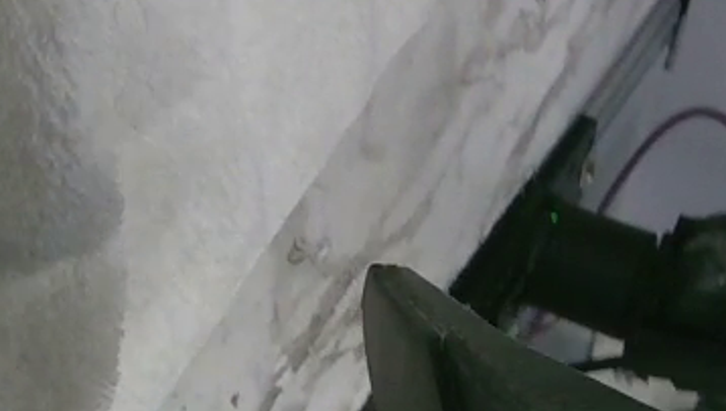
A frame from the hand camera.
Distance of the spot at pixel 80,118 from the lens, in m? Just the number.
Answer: 0.154
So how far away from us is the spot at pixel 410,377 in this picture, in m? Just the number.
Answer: 0.123
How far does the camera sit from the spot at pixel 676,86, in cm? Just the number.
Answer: 77.9
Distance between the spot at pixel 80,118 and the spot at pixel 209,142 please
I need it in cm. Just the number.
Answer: 4.1
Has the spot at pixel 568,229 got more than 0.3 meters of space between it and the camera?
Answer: yes
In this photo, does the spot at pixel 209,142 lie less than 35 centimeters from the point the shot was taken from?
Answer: yes
